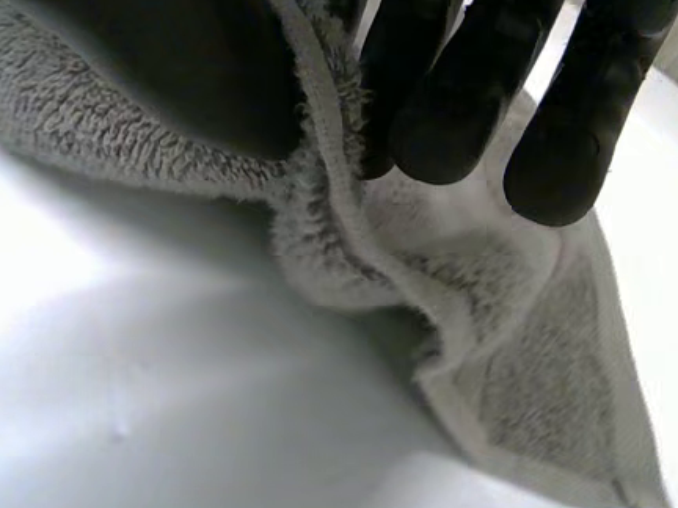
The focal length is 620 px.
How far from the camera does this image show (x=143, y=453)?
136 millimetres

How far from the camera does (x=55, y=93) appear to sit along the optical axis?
165mm

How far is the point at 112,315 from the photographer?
0.155 meters

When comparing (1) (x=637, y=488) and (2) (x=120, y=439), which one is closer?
(2) (x=120, y=439)

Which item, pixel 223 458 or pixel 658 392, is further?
pixel 658 392

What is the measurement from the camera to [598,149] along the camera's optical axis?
10.6 cm

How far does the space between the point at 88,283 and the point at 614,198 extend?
0.941 ft

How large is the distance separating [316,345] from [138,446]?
56mm

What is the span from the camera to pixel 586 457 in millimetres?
186

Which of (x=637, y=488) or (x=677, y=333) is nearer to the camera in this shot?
(x=637, y=488)

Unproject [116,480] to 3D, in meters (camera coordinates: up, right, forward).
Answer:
(-0.047, -0.046, 0.130)

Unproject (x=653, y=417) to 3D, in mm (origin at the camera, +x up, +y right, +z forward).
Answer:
(-59, 114, 222)

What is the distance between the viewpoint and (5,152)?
17.1 cm

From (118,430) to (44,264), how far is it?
4.8cm

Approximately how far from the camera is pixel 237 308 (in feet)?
0.565

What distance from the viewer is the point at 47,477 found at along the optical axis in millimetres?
125

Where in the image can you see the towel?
(518,373)

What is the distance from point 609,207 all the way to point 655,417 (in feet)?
0.463
